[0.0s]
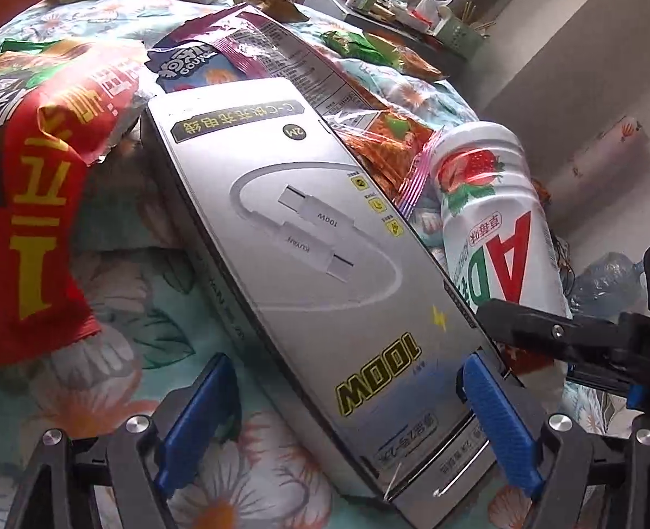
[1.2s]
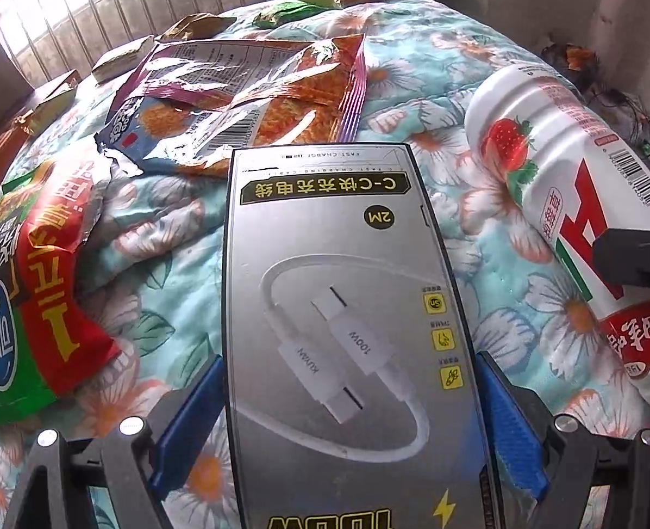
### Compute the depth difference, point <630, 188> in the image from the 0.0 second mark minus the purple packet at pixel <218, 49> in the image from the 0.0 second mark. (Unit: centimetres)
86.1 cm

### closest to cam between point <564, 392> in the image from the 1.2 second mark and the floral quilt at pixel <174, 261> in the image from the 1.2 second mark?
Point <564, 392> in the image from the 1.2 second mark

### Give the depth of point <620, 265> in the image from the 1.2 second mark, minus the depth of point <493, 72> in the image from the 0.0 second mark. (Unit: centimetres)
-98.4 cm

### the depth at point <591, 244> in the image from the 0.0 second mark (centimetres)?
124.8 cm

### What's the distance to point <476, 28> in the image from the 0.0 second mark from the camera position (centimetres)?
94.6 cm

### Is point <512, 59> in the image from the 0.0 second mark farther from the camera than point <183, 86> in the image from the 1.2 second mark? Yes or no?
Yes

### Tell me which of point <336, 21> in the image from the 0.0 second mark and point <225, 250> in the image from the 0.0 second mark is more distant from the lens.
Point <336, 21> in the image from the 0.0 second mark

